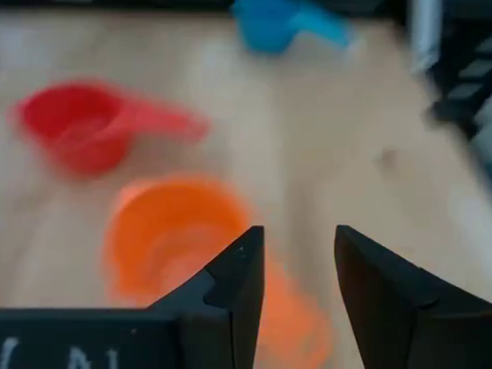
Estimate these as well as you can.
Prompt: Which way would a fan aimed from the red cup at (84,118) at the orange cup at (181,216) push the air, right or left as seen by the camera?
Response: Right.

Prompt: After turning the image 90 degrees clockwise, is the blue measuring cup at (271,19) above or below the orange cup at (181,216)?
Response: Below.

Prompt: After a quarter turn to the left, which edge would the red cup at (84,118) be closer to, the top or bottom?
Response: Bottom.

